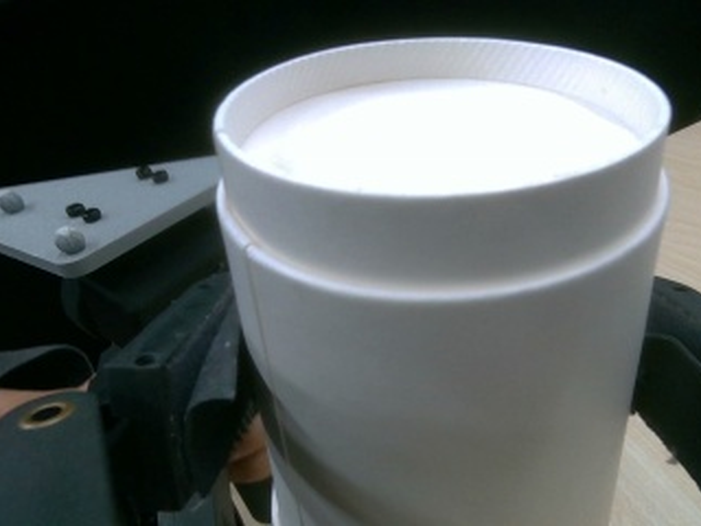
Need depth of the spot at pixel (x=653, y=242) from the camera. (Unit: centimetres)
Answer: 5.9 centimetres, roughly.
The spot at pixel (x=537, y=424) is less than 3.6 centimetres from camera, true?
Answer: Nope.
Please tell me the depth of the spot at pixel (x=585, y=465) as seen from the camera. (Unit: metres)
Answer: Approximately 0.072 metres.
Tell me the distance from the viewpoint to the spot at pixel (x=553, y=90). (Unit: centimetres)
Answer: Roughly 7.9 centimetres from the viewpoint.
